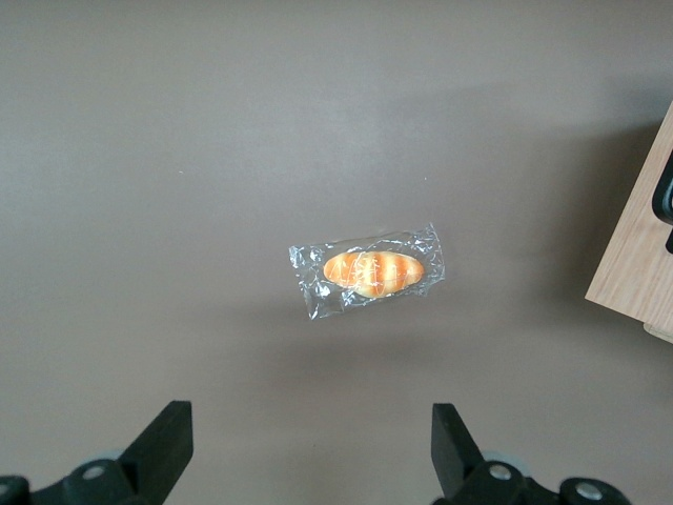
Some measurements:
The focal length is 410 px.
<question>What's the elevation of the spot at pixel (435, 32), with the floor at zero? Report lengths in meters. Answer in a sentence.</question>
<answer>Its height is 0.000 metres.</answer>
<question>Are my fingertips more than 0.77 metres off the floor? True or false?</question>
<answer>False</answer>
